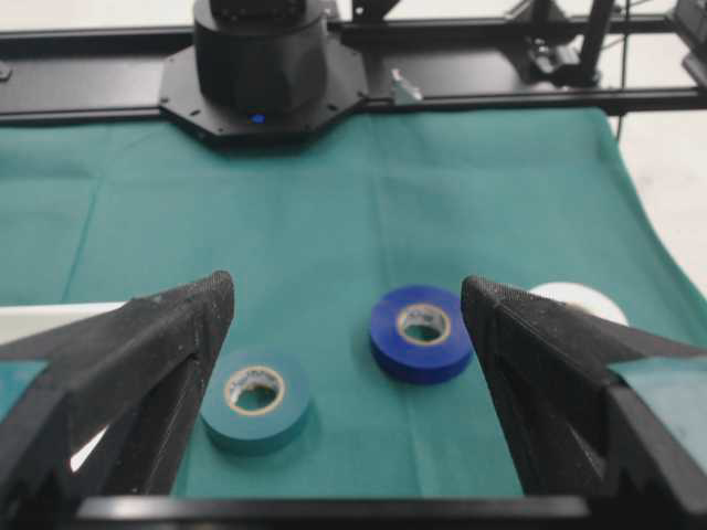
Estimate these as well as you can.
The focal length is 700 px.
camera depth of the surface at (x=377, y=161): 66.4 centimetres
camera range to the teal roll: 43.2 centimetres
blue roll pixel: (x=420, y=356)
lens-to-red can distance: not in frame
